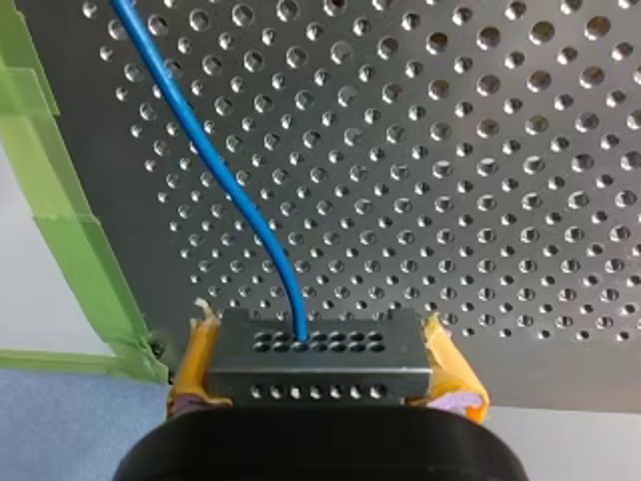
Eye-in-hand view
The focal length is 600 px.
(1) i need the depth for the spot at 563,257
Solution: 30.7 cm
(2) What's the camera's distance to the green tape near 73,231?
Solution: 36.1 cm
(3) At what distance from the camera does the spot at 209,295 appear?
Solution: 37.5 cm
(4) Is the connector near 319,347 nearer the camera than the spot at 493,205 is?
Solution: Yes
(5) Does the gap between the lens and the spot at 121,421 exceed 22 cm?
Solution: Yes
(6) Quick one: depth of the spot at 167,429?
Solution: 8.2 cm
